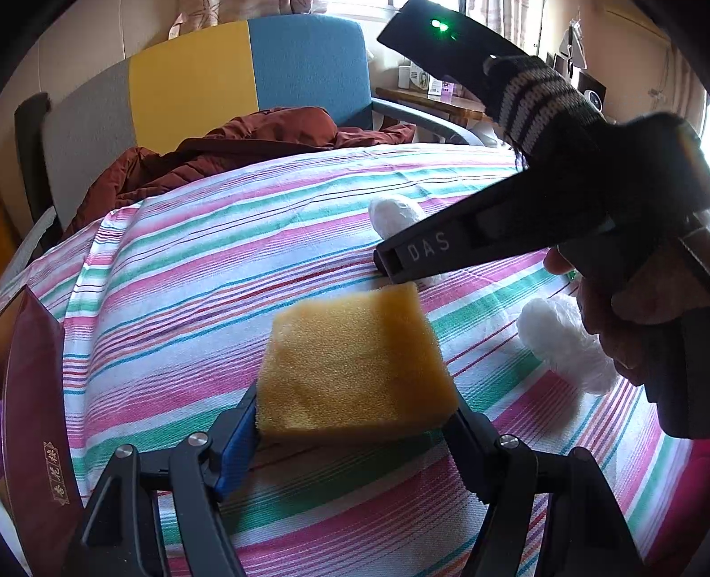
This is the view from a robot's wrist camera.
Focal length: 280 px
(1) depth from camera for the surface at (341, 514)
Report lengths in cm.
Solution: about 7.9cm
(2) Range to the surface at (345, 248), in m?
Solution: about 0.191m
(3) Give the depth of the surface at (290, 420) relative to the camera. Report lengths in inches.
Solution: about 3.3in
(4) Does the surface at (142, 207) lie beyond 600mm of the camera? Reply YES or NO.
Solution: NO
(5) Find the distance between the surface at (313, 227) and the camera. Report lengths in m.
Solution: about 0.207m
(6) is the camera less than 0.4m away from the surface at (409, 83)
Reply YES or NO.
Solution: NO
